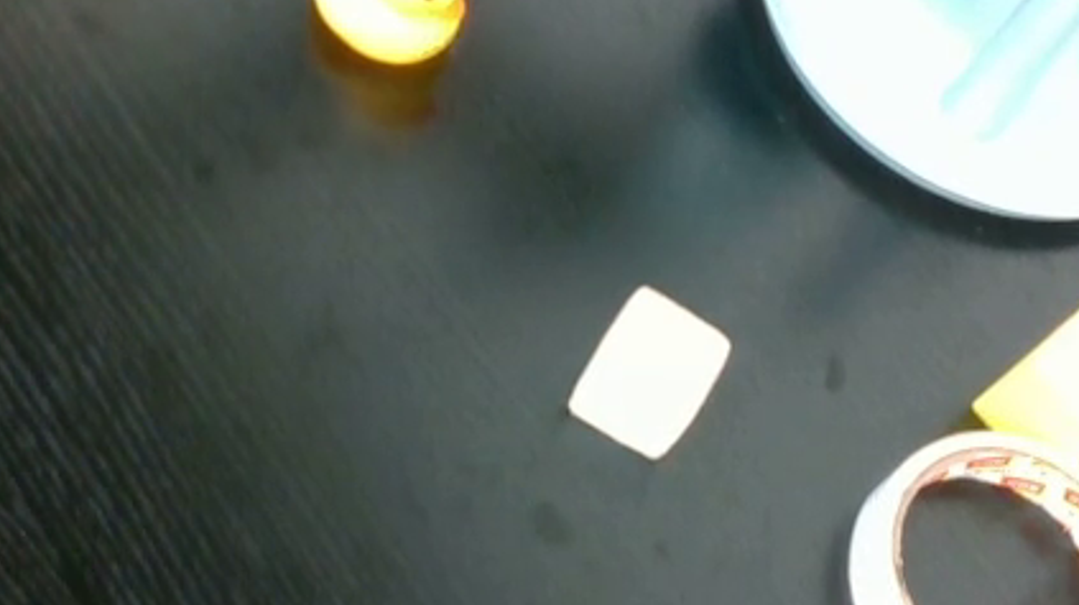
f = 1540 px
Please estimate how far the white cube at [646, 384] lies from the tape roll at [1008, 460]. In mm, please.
The distance is about 122 millimeters.
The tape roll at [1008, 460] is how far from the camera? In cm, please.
Roughly 48.9 centimeters.
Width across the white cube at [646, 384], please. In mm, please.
roughly 35 millimeters
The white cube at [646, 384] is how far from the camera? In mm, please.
I'd say 460 millimeters.
